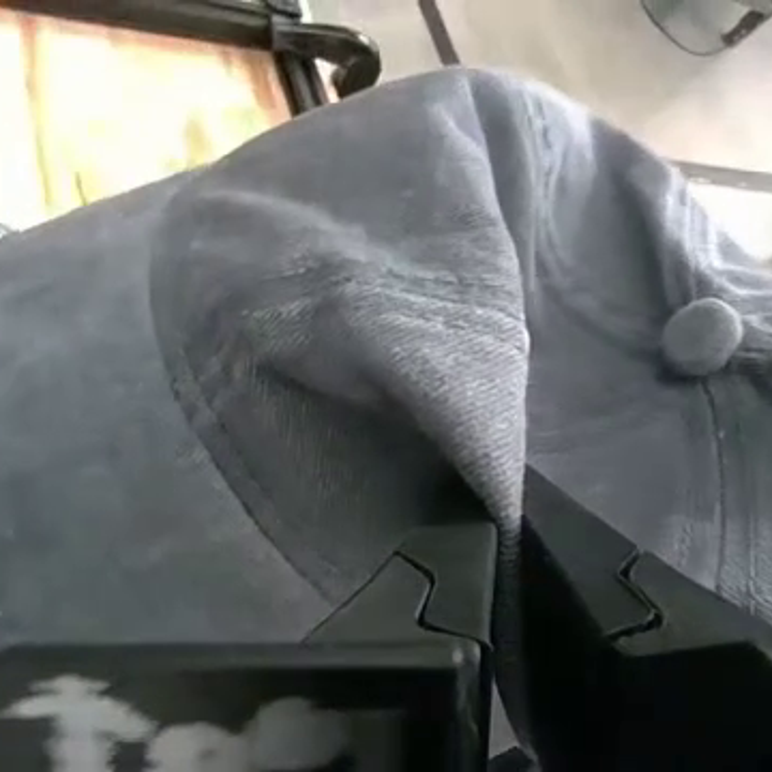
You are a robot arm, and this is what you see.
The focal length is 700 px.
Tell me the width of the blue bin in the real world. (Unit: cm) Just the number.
not found
Jaw opening for the top button? (Unit: cm) Just the number.
1.4
